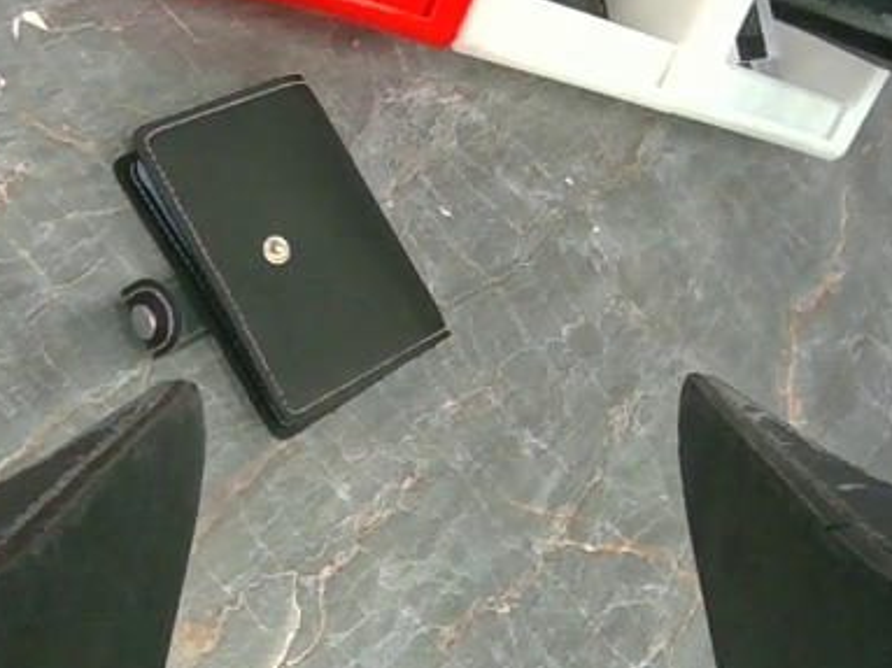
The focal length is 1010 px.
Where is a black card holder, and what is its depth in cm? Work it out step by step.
Pixel: (241, 175)
Opposite edges: (198, 107), (367, 385)
Size in pixels = sqrt((367 - 198)^2 + (385 - 107)^2) = 325 px
Physical size: about 10.5 cm
Depth = focal length * physical size / size in pixels = 1010 * 10.5 / 325 = 32.6 cm
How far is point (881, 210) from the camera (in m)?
0.58
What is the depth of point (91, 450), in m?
0.11
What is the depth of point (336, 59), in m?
0.39
